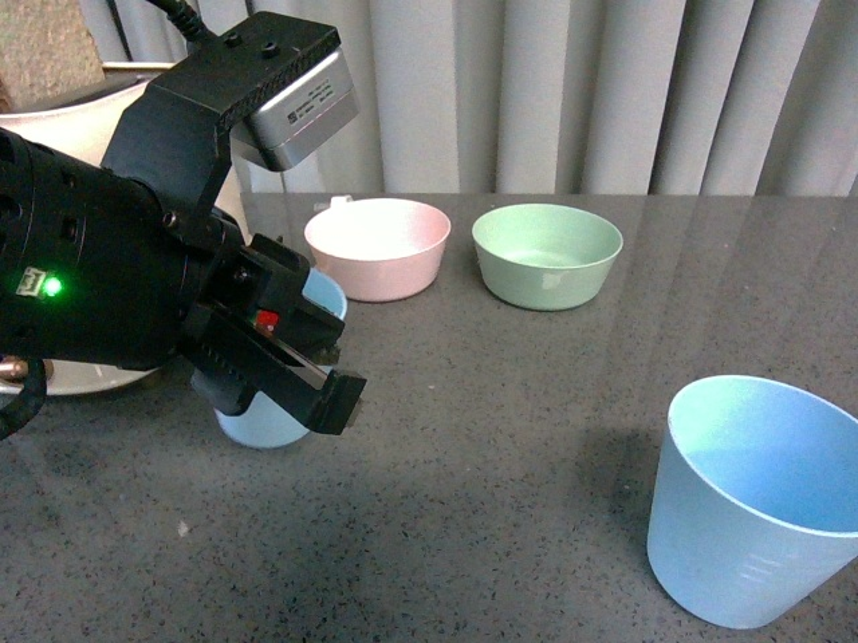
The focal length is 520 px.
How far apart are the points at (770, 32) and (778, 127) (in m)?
0.10
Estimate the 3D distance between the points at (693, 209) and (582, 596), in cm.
51.3
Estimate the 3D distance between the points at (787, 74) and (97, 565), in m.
0.68
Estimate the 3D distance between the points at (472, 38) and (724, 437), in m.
0.54
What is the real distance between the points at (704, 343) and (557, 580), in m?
0.23
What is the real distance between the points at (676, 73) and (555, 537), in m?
0.53
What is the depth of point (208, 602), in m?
0.23
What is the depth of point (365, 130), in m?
0.62
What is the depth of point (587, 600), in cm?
22.6
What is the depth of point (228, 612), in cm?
22.2
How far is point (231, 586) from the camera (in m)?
0.23
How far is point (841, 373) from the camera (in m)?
0.35
